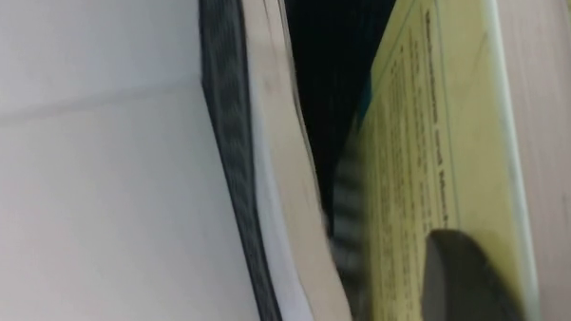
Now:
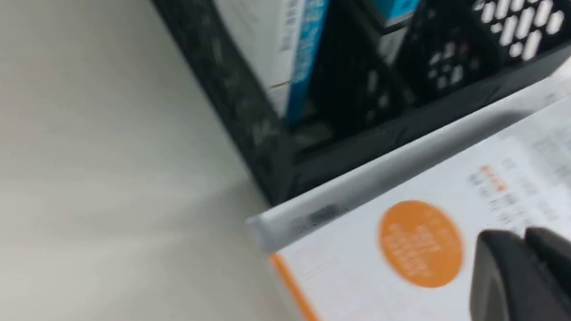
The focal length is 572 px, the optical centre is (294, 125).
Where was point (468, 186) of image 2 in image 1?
out of view
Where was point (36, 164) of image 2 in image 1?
[60, 299]
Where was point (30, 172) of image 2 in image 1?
[54, 306]
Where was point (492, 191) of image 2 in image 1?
out of view
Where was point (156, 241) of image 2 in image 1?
out of view
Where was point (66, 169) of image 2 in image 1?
[85, 308]
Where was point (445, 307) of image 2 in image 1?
out of view
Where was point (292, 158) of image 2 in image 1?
out of view
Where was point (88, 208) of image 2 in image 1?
out of view
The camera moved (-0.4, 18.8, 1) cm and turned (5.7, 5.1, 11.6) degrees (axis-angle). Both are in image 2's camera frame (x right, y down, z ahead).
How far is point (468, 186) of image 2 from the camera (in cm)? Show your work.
In image 1: out of view, so can't triangulate
Depth by eye ≈ 36.4 cm
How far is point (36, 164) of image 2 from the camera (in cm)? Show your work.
In image 1: (60, 299)
Lens distortion: small
Without the rotation = (60, 299) rotated by (-5.7, -5.1, -11.6) degrees = (37, 425)
Parallax in y = 425 - 164 = 261 px
Pixels from centre = 425 - 125 = 300 px
Depth = (focal length × move down - pixels from centre × move ahead) / parallax = (572 × 18.8 - 300 × 1) / 261 = (10753.6 - 300) / 261 = 10453.6 / 261 = 40.1 cm
